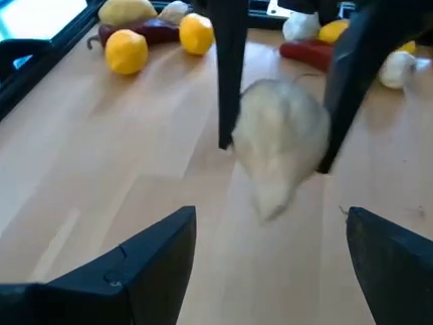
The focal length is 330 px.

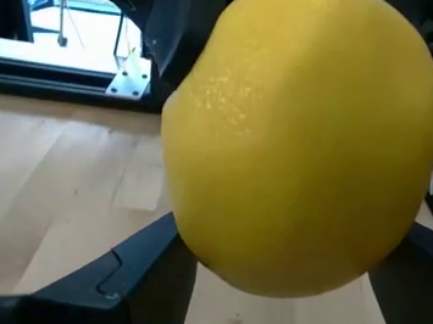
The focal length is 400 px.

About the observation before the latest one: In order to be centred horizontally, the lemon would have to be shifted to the right.
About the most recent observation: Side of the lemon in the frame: right.
